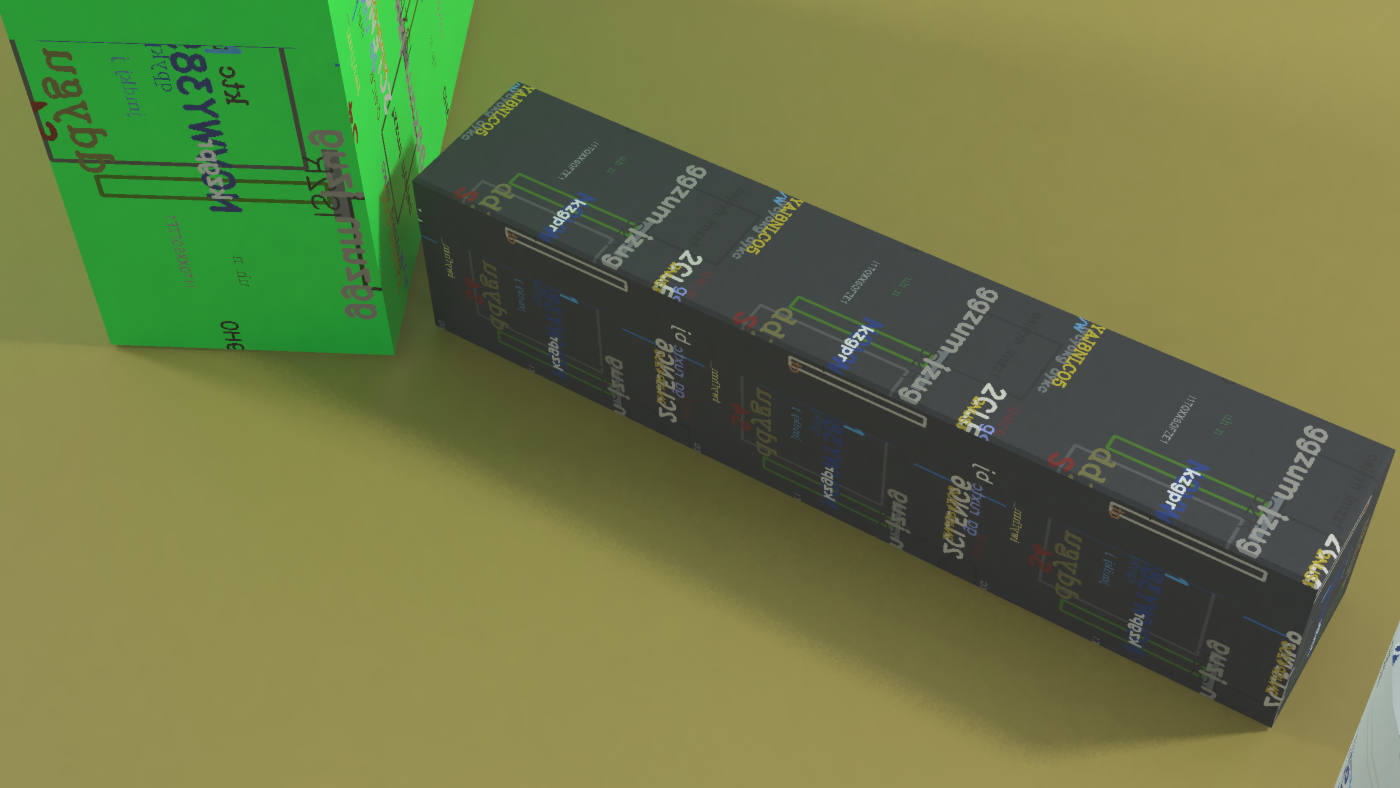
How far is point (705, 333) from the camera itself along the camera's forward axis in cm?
40.8

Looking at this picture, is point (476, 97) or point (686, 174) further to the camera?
point (476, 97)

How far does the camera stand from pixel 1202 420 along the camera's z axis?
382 millimetres

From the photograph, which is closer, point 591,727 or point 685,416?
point 591,727

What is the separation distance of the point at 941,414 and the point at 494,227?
102 millimetres

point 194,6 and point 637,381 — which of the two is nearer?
point 194,6

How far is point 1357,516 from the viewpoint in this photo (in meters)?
0.368

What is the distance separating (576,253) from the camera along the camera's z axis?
41.5 centimetres

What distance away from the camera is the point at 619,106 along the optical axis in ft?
1.679

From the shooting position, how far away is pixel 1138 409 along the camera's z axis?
38.4cm

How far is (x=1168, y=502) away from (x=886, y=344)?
0.061m

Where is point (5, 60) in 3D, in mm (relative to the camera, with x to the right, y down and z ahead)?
(-175, -84, 528)

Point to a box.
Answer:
(905, 395)

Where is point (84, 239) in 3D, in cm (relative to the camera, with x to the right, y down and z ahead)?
(-12.8, -3.2, 43.6)

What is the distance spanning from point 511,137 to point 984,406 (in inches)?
4.69

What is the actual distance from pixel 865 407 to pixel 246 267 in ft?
0.449

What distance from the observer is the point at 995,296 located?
404 mm

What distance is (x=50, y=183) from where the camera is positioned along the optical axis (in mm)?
497
